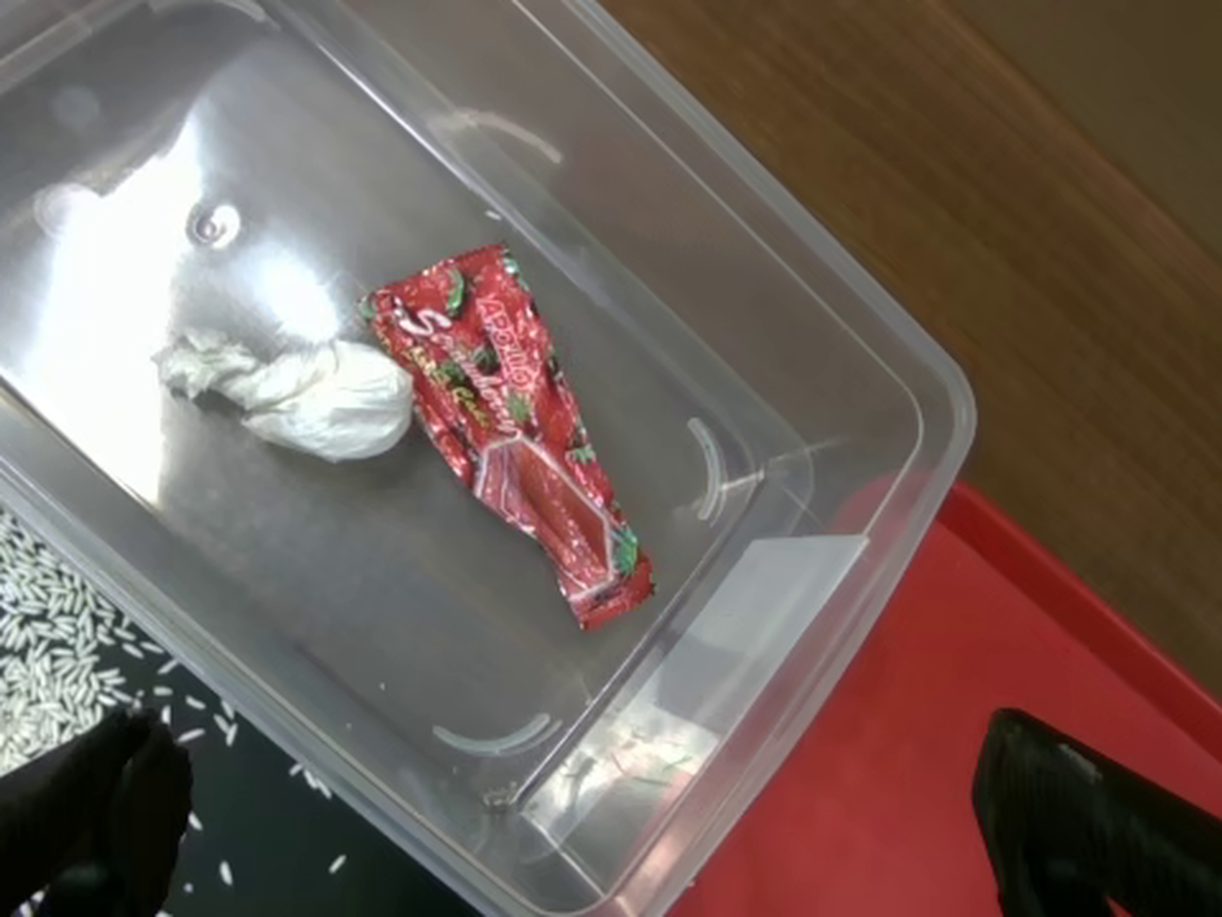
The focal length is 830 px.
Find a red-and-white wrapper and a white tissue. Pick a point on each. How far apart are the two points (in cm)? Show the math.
Red-and-white wrapper: pixel (515, 421), depth: about 28.3 cm
White tissue: pixel (304, 396), depth: about 24.6 cm
Gap across the image: about 6.0 cm
Depth gap = 28.3 - 24.6 = 3.7 cm
Straight-line distance = sqrt(gap across the image^2 + depth gap^2) = sqrt(6.0^2 + 3.7^2) = 7.0 cm
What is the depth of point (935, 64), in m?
0.40
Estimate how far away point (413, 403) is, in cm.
27.7
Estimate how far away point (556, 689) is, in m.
0.28
